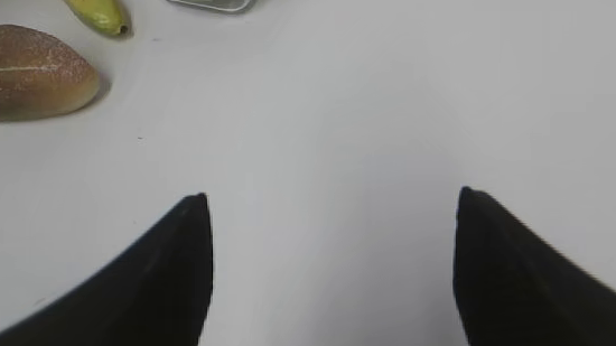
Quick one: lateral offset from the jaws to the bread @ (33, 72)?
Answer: Left by 7.9 in
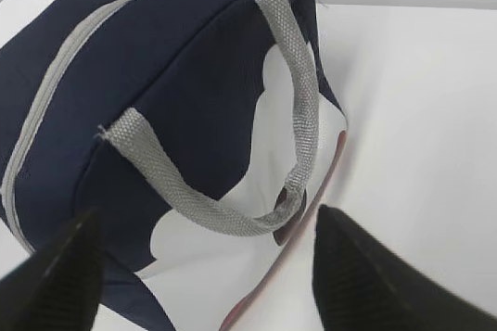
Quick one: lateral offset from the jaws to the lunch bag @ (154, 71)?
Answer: Left by 0.9 in
